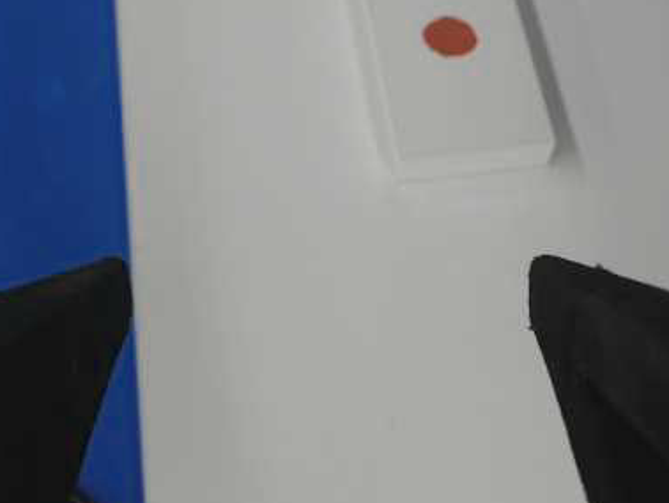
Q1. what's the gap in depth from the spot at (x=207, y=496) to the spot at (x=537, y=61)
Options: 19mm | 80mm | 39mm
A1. 80mm

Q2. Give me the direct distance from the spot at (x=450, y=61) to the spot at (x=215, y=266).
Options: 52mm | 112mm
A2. 112mm

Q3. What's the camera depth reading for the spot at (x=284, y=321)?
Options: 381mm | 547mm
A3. 381mm

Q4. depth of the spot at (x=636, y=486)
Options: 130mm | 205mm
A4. 130mm

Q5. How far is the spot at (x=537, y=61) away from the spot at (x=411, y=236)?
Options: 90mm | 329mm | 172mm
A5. 90mm

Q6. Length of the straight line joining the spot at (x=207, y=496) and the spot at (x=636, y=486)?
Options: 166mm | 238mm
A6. 238mm

